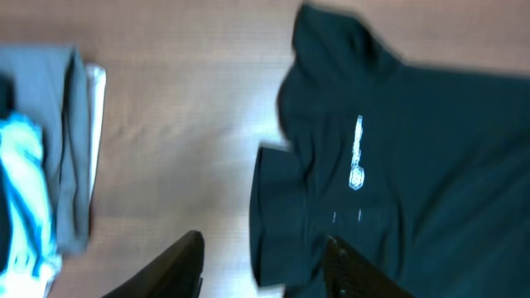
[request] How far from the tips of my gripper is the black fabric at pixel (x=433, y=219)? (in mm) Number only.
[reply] 414
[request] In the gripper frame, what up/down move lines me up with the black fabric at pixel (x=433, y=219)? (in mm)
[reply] down: 205
